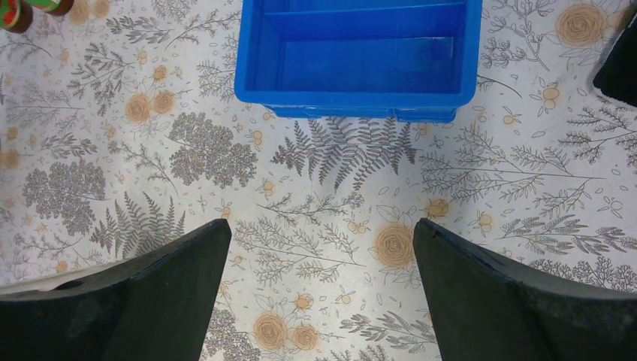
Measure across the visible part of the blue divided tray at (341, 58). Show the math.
Actual size: about 19.7 cm
Edge pixels: (237, 60), (478, 60)
Size in the image = 478 - 237 = 241 px
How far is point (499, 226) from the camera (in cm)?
30.5
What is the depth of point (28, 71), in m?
0.477
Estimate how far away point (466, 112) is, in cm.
31.6
